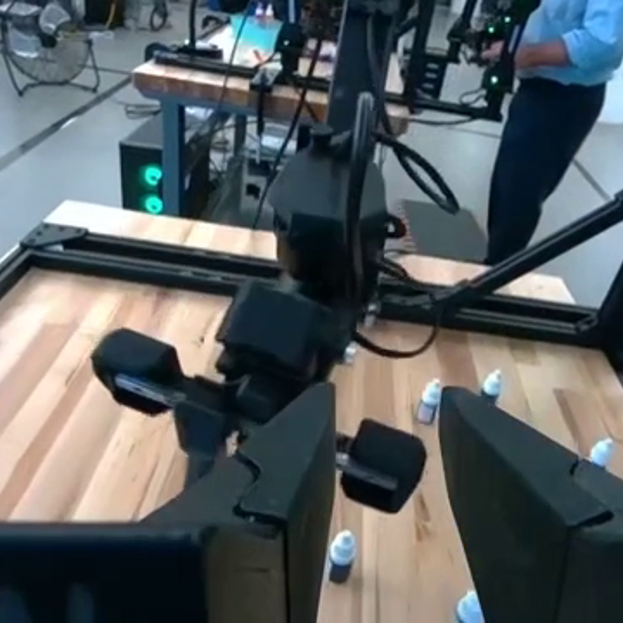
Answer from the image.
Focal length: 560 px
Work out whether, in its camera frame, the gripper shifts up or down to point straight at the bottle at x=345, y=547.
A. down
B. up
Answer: A. down
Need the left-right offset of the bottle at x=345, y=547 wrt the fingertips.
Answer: Left: 0.012 m.
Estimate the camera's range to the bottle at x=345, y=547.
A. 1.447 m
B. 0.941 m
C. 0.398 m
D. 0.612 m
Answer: C. 0.398 m
